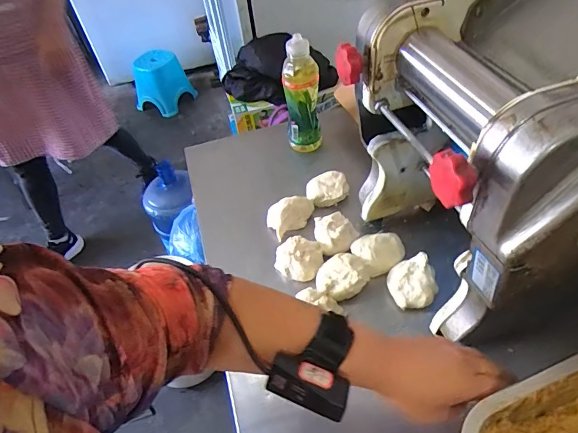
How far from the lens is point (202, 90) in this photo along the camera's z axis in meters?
2.605

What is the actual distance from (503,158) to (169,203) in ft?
4.111

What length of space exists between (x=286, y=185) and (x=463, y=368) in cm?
59.3

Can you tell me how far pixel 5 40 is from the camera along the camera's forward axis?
104.1cm

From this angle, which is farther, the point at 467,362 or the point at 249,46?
the point at 249,46

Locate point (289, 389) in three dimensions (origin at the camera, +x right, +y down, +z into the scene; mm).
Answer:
(0, 148, 343)

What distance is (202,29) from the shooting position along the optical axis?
2.275 meters

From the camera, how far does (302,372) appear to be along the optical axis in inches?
13.59

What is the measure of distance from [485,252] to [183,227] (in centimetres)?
102.2

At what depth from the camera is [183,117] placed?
90.63 inches

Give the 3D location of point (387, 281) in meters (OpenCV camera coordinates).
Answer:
(0.146, 0.096, 0.596)

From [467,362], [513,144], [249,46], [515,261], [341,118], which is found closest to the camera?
[513,144]

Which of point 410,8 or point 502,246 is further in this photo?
point 410,8

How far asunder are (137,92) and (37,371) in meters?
2.540

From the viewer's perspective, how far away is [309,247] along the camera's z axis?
0.636 m

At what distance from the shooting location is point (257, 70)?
117.1 cm

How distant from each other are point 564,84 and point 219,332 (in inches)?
13.32

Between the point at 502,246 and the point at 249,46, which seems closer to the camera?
the point at 502,246

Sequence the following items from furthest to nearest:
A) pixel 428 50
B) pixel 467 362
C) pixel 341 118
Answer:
pixel 341 118, pixel 428 50, pixel 467 362

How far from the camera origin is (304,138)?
32.85 inches

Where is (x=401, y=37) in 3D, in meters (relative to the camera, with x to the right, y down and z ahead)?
(0.125, -0.198, 0.446)

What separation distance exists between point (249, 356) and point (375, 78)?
33.7cm

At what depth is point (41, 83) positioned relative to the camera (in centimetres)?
115.9
